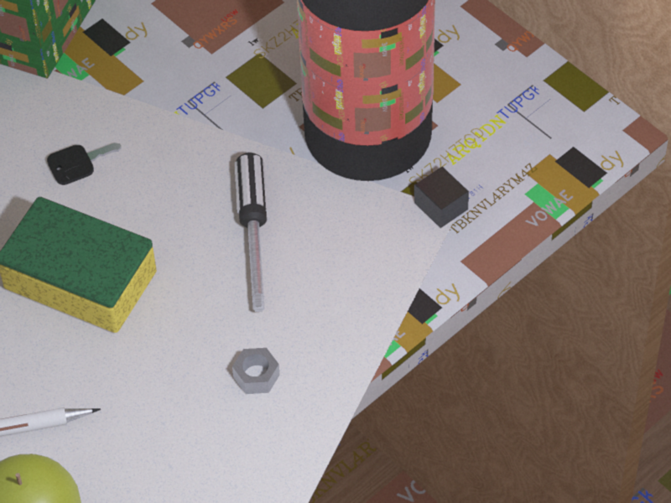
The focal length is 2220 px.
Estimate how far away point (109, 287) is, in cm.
141.2
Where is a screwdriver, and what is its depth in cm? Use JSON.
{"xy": [252, 215], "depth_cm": 146.5}
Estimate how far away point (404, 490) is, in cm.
226.6
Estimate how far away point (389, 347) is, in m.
1.43
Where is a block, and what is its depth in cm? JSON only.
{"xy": [441, 197], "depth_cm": 146.4}
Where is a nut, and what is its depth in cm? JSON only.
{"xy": [256, 360], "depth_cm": 141.3}
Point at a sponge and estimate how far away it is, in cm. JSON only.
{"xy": [77, 264], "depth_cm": 142.3}
